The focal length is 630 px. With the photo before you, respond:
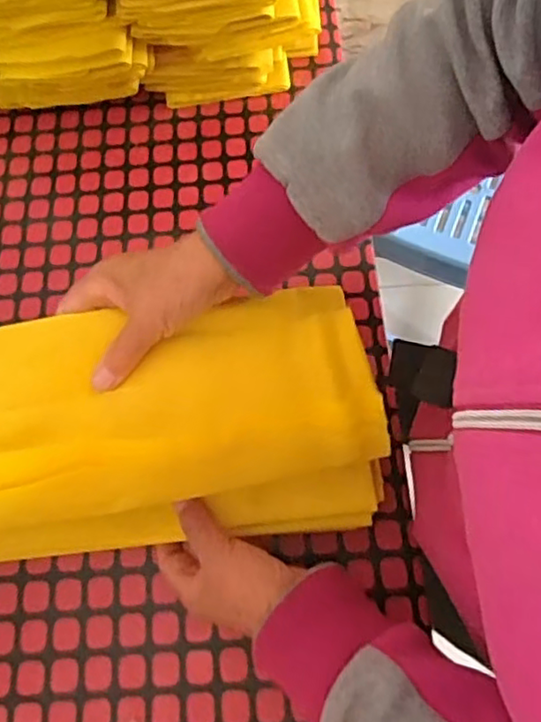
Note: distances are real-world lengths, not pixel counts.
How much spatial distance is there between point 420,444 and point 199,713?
24.6 centimetres

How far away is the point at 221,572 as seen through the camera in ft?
1.407

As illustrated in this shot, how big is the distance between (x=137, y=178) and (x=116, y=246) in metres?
0.076

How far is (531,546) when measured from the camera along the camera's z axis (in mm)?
236

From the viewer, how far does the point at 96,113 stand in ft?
2.038

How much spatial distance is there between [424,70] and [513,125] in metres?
0.058

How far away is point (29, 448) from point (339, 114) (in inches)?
10.52

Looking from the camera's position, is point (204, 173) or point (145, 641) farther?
point (204, 173)

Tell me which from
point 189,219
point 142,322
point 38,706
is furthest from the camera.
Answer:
point 189,219

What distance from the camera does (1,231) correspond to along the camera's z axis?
59.6 centimetres

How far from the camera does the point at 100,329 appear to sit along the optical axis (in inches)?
16.26

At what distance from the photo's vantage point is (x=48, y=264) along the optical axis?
58.2 centimetres

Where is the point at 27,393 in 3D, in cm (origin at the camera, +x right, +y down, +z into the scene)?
(-15.2, 1.7, 39.8)

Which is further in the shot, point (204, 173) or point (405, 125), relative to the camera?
point (204, 173)

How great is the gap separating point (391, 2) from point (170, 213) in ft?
2.884

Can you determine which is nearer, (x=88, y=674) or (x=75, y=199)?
(x=88, y=674)

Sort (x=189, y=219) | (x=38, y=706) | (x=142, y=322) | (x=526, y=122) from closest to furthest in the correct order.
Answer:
(x=526, y=122)
(x=142, y=322)
(x=38, y=706)
(x=189, y=219)

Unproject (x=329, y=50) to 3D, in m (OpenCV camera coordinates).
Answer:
(0.065, -0.337, 0.629)

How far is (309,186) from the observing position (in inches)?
13.93

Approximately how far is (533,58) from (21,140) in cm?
51.8

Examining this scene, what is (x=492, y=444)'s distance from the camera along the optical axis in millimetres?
251

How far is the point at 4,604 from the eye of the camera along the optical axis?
52.2 centimetres

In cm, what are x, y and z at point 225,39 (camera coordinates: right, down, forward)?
(-4.1, -29.8, 53.1)
